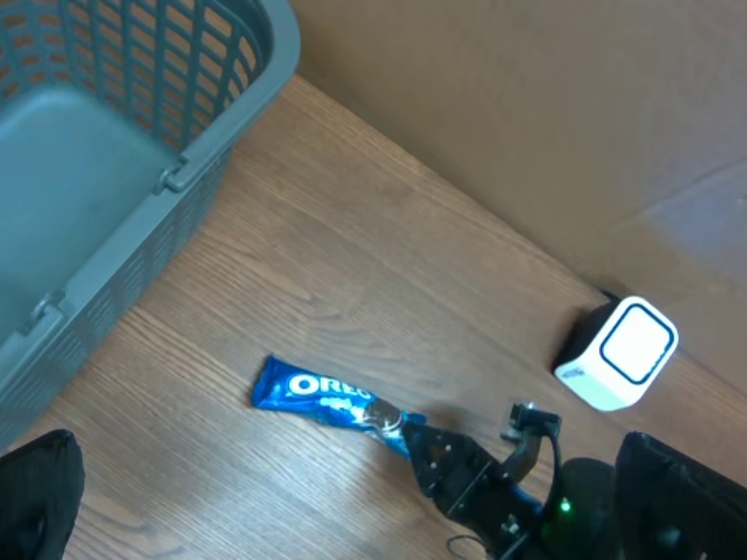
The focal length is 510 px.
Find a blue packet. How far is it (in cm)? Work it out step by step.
Location: (299, 391)
Opposite edges: (259, 380), (401, 432)
Apparent span = √((401 − 259)² + (432 − 380)²) = 151 px
Actual span ≈ 15.6 cm
Distance = focal length × actual span / apparent span = 510 × 15.6 / 151 = 52.7 cm
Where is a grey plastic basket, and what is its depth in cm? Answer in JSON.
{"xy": [47, 117], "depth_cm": 54.8}
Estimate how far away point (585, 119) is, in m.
0.535
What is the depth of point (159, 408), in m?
0.505
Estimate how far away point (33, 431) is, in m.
0.465
